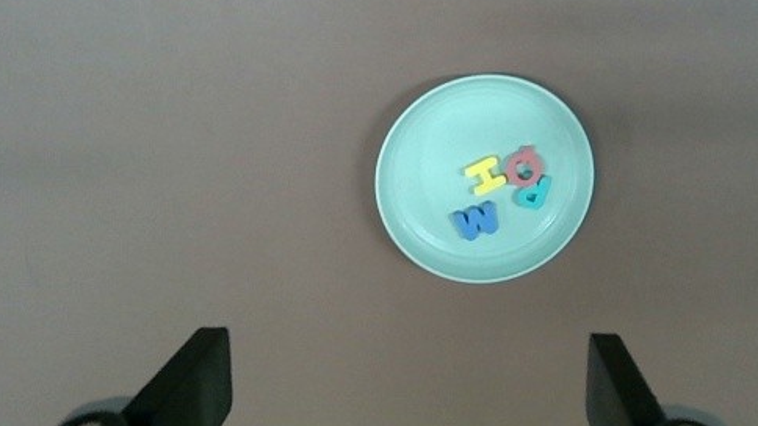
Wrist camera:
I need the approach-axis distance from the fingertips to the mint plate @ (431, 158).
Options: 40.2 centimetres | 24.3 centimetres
40.2 centimetres

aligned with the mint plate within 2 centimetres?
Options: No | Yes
Yes

